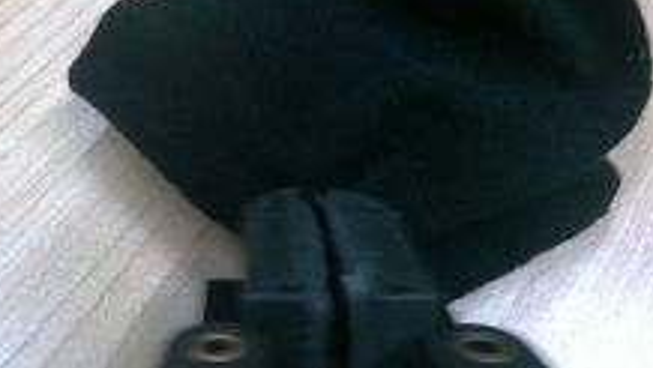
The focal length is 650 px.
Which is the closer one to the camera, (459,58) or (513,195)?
(513,195)

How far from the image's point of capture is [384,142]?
11.2 cm

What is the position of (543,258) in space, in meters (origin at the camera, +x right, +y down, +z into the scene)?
(0.039, 0.014, 0.123)

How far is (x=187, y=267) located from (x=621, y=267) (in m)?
0.09

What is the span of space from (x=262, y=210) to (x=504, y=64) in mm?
61

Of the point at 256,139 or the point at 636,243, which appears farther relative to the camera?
the point at 636,243

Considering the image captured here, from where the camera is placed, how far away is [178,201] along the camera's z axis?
0.12 m

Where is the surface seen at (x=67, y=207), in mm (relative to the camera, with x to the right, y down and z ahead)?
(-50, 5, 121)

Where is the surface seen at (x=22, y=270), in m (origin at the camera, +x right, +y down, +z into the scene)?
(-0.056, 0.016, 0.114)

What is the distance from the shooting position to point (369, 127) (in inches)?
4.45

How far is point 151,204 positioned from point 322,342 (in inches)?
2.32

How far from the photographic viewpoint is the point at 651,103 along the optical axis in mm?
155

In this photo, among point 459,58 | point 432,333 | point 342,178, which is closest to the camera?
point 432,333

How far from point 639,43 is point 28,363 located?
12.8 centimetres

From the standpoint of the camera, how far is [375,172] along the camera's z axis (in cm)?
10.8

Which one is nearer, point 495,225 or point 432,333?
point 432,333

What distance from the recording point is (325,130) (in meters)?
0.11

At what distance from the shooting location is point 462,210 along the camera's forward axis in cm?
10.5

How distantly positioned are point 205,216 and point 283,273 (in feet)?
0.13

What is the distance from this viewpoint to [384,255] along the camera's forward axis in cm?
8.4

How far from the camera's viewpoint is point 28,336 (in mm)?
109

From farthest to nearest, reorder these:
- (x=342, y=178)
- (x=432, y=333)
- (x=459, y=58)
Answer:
(x=459, y=58) → (x=342, y=178) → (x=432, y=333)

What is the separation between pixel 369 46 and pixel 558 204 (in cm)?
4.4
